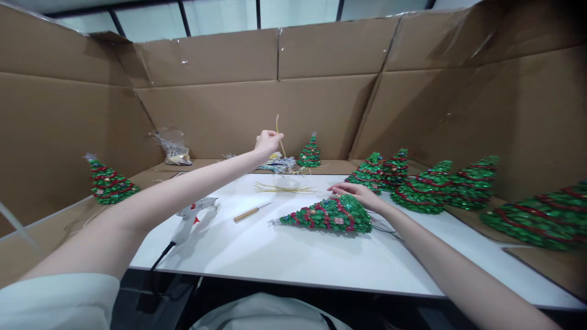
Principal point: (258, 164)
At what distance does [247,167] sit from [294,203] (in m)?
0.233

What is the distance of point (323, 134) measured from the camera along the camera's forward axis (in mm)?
636

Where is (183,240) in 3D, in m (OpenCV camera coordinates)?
(-0.154, 0.208, 0.294)

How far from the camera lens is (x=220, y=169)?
0.234 metres

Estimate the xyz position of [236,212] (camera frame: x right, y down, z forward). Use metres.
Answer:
(-0.059, 0.171, 0.378)

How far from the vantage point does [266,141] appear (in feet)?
0.994

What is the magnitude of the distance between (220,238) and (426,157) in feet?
3.014

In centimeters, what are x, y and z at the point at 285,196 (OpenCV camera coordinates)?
(8.2, 13.3, 43.9)

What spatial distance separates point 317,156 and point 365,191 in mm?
303

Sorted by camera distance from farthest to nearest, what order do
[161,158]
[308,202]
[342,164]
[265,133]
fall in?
[161,158]
[342,164]
[308,202]
[265,133]

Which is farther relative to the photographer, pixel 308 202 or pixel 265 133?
pixel 308 202

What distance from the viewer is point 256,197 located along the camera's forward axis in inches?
17.38

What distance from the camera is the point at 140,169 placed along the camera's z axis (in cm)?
67.3

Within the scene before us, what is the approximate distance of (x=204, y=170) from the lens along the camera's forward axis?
0.223 metres

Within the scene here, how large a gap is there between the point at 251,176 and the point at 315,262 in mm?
384

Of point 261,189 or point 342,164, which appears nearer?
point 261,189

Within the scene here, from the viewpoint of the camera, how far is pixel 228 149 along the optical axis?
2.383ft

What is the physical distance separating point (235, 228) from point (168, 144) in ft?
2.192

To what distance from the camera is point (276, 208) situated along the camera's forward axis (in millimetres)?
389

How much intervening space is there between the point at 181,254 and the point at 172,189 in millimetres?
208

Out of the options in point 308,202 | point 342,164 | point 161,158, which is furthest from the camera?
point 161,158

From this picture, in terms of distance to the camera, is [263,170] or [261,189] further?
[263,170]

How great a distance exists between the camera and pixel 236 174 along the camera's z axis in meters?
0.255
